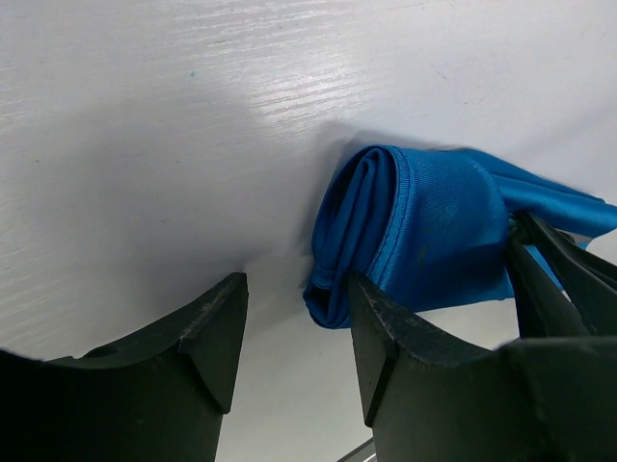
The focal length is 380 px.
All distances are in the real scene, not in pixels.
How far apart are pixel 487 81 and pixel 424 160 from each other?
1.99 inches

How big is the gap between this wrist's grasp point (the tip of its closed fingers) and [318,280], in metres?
0.014

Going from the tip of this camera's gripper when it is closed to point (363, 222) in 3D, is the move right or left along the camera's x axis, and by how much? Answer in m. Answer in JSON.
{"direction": "right", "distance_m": 0.026}

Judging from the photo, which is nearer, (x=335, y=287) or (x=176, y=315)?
(x=176, y=315)

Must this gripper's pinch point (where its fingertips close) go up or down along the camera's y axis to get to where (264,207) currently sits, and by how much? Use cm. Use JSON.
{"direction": "up", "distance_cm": 2.7}

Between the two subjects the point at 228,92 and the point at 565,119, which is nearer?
the point at 228,92

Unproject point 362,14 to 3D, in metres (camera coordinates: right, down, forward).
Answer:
(0.016, -0.070, 0.118)

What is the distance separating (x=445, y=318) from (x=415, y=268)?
0.119m

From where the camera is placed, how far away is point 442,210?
0.523 feet

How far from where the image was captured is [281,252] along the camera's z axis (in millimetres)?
154

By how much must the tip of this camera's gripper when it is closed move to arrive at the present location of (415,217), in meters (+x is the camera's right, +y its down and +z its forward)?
(0.047, -0.024, 0.002)

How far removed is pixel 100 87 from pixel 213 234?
0.187 ft

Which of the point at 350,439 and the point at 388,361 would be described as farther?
the point at 350,439

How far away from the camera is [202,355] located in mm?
90

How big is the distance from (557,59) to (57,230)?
221mm

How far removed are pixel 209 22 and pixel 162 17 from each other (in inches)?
0.47

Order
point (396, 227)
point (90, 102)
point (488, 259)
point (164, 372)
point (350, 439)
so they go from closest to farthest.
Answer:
1. point (164, 372)
2. point (90, 102)
3. point (396, 227)
4. point (488, 259)
5. point (350, 439)

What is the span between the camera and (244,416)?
20.4 centimetres

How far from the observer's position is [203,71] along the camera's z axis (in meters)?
0.104

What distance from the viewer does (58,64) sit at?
8.7 centimetres

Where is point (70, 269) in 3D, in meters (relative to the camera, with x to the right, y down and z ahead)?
(-0.073, 0.010, 0.114)

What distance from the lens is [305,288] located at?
17.3 cm

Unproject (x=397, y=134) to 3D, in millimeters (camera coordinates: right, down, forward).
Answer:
(35, -42, 153)

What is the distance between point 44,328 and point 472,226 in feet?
0.565

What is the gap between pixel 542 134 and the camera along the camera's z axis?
8.13 inches

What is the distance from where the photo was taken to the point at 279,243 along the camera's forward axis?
0.496ft

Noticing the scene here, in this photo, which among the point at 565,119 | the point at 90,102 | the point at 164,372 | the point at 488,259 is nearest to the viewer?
the point at 164,372
